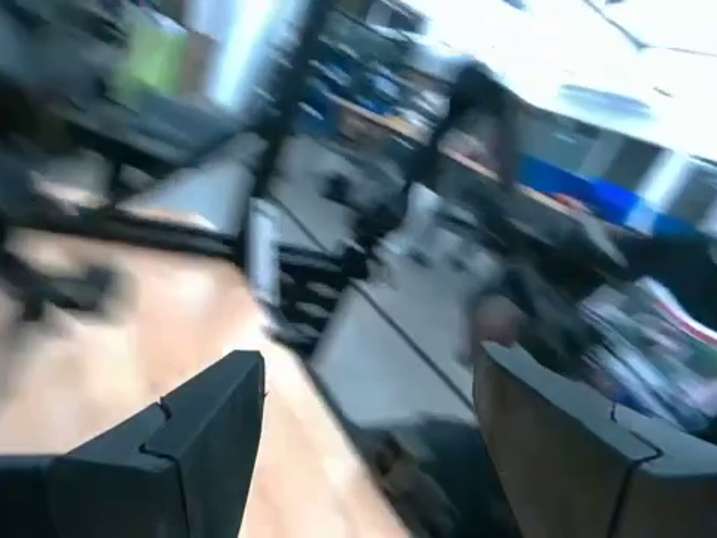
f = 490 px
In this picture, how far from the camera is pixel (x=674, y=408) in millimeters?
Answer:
648 mm or so.
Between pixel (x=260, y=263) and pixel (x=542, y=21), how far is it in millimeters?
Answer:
It's about 4402 mm.
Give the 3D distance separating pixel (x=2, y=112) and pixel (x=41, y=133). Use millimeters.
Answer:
~21 mm
